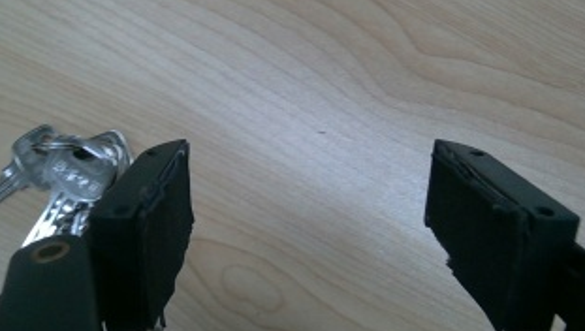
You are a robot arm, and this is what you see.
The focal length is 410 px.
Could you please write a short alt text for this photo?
A robot gripper's two black jaws are open above a light wood-grain surface, with a bunch of silver keys at the left.

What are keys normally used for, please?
Opening and closing locks

distance camera the keys at (53, 175)
Roughly is fine.
about 15 cm

The surface at (473, 256) closer than 10 cm to the lens?
yes

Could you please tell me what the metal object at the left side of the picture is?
A bunch of keys

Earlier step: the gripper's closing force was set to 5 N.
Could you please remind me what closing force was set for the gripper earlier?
The gripper's closing force was set to 5 N.

Where along the depth axis is the surface at (322, 79), counting from the camera? Roughly is fine.
about 17 cm

What's the z-distance of the surface at (333, 46) from the camera? Roughly is fine.
about 18 cm

